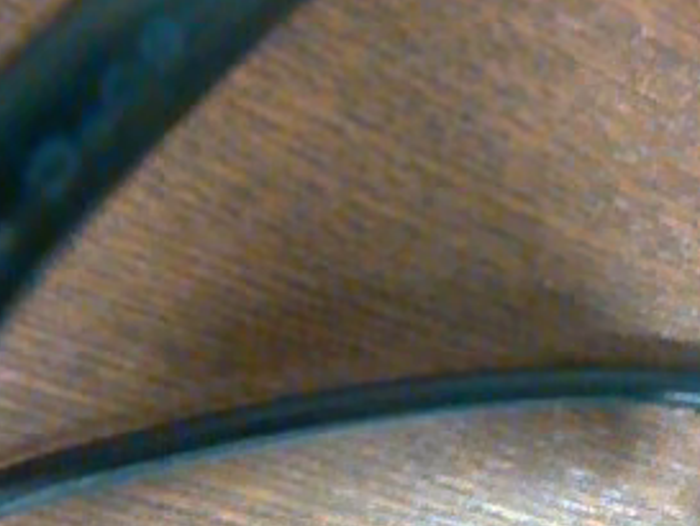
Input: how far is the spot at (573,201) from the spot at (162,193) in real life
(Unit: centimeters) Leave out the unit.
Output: 5.4
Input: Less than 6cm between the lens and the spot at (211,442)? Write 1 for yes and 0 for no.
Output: 0
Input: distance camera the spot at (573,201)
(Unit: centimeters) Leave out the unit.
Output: 11.3
